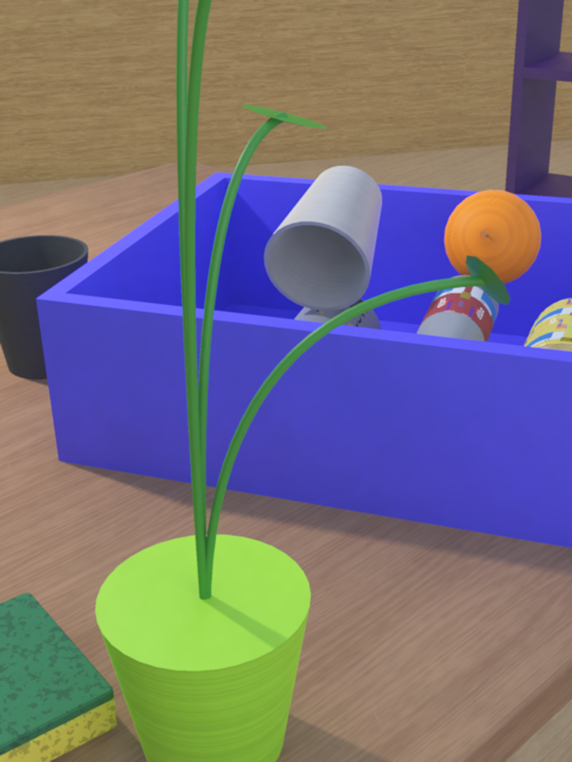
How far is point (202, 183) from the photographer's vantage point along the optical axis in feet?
2.931

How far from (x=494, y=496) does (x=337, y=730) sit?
0.187 m

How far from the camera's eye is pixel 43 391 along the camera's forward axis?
2.685 feet

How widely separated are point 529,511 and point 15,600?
0.295 metres

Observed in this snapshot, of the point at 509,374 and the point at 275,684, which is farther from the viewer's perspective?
the point at 509,374

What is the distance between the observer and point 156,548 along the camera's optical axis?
0.490 m

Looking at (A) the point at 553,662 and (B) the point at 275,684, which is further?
(A) the point at 553,662

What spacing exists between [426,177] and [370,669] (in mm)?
3408

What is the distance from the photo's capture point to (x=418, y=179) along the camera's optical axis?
377.2 centimetres

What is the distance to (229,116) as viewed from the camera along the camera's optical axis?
390.0cm

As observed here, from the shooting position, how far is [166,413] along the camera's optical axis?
26.63 inches

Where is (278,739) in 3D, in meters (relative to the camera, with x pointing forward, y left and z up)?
(0.471, 0.003, -0.160)

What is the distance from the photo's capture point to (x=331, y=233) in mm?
819

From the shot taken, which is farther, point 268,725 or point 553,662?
point 553,662

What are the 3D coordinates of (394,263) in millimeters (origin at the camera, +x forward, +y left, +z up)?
(891, -91, 99)

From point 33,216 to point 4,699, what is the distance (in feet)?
2.676

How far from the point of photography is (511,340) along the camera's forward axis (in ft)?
2.872

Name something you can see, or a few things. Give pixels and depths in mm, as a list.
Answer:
- cup [322,252]: 805 mm
